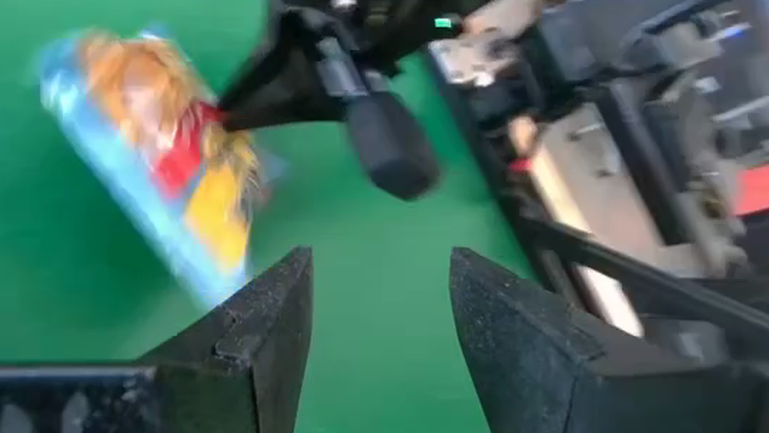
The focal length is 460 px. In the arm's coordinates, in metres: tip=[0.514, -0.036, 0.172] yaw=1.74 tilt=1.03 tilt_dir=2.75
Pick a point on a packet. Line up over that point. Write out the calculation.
Packet: at (159, 139)
Going straight down, the gripper lands at: (131, 343)
Error right in the image ≈ -0.022 m, ignoring height (the point only appears right of the landing spot because of the viewpoint)
Error up in the image ≈ 0.083 m
Image right, in the arm's axes = (cos(yaw), sin(yaw)) = (cos(1.74), sin(1.74)) = (-0.168, 0.986)
Image up, in the arm's axes = (-sin(yaw), cos(yaw)) = (-0.986, -0.168)
Move = error right * image right + error up * image up = -0.022 * (-0.168, 0.986) + 0.083 * (-0.986, -0.168) = (-0.078, -0.036) m
Goal = tip + move = (0.514, -0.036) + (-0.078, -0.036) = (0.436, -0.072) m
Length of the move = sqrt((-0.078)^2 + (-0.036)^2) = 0.086 m
Lined up to begin with (within 0.02 m)? 0.086 >= 0.02, so no
